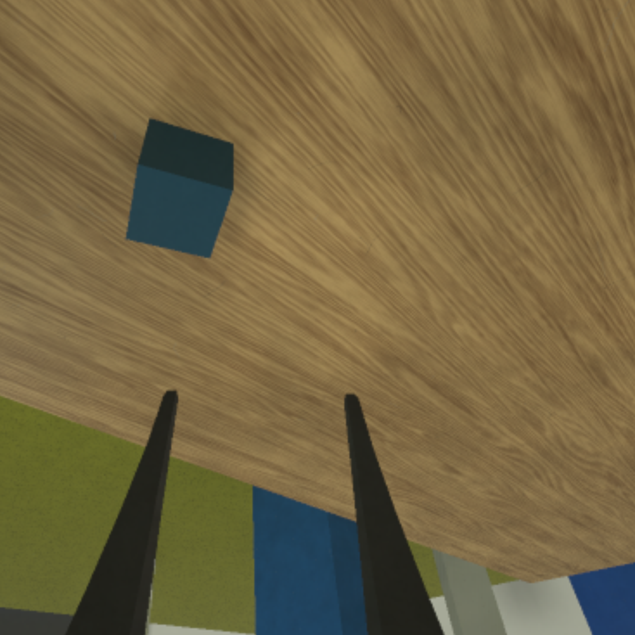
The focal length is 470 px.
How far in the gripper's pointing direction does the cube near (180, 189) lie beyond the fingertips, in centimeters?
roughly 6.8 cm
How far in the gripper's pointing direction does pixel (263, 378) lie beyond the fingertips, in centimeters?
roughly 10.7 cm
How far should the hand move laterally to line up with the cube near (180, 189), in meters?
left: 0.029 m
